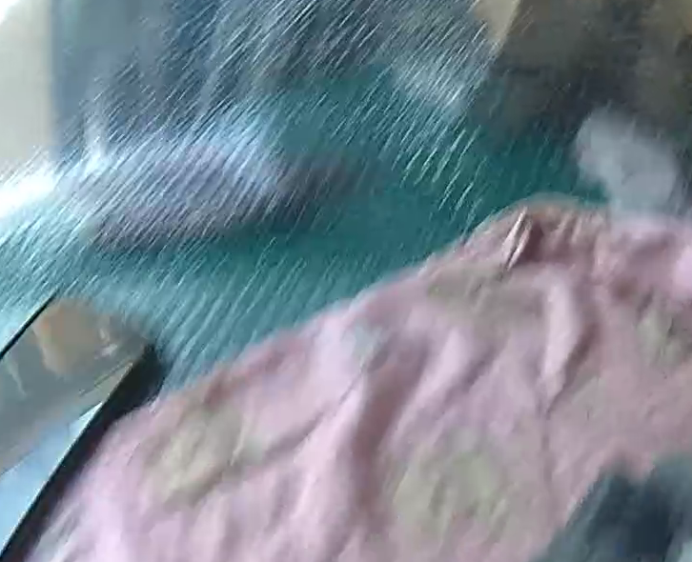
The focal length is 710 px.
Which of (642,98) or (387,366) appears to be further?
(642,98)

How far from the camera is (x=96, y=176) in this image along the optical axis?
0.484 metres

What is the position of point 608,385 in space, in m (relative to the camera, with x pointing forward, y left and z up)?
(0.364, -0.141, -0.054)

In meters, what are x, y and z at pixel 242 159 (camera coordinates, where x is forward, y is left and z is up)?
(0.486, 0.072, 0.085)

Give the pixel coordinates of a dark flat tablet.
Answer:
(15, 434)

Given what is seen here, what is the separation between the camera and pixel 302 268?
42.1cm

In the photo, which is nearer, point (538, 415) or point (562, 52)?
point (538, 415)

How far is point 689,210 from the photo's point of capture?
1.450 feet

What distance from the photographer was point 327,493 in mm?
326

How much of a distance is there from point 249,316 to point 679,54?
1.131ft

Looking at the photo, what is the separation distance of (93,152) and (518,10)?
31.3cm

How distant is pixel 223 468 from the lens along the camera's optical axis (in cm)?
33.4

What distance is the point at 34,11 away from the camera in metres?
0.485

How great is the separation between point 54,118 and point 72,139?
2.5 cm

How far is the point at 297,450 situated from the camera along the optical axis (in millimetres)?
341

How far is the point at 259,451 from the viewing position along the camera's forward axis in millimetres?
340

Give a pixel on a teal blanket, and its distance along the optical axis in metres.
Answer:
[276, 280], 0.415 metres

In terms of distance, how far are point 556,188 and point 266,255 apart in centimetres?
19.7

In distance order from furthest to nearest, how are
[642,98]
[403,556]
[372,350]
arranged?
[642,98] > [372,350] > [403,556]
